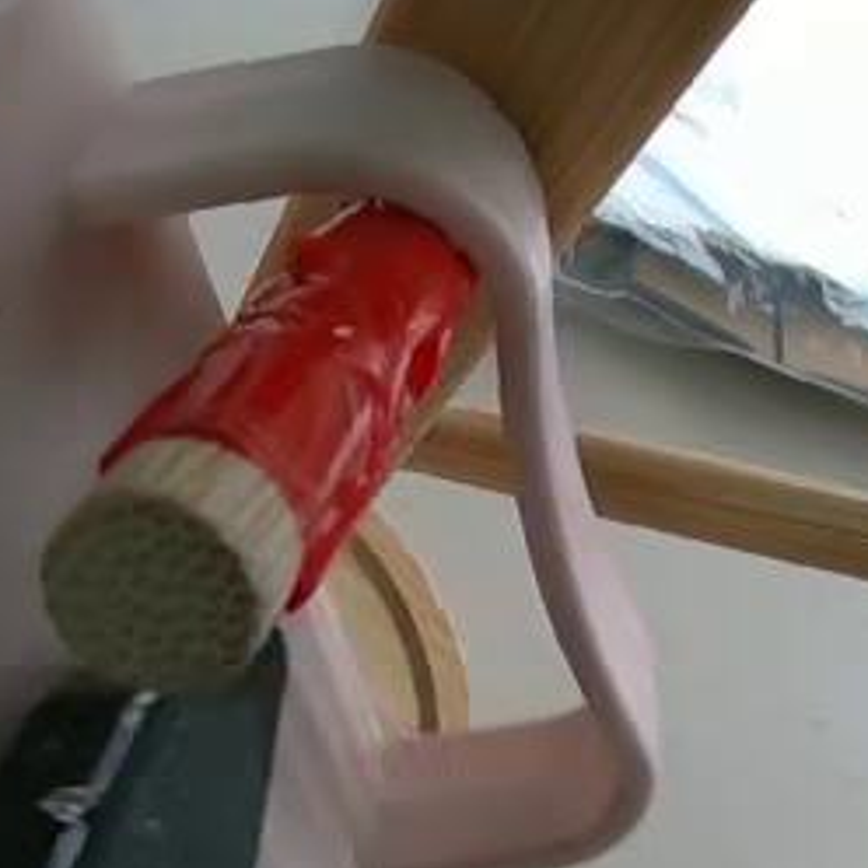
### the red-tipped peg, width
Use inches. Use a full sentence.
The width across the red-tipped peg works out to 0.5 in.

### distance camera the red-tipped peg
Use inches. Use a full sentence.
The distance from the camera to the red-tipped peg is 2.7 in.

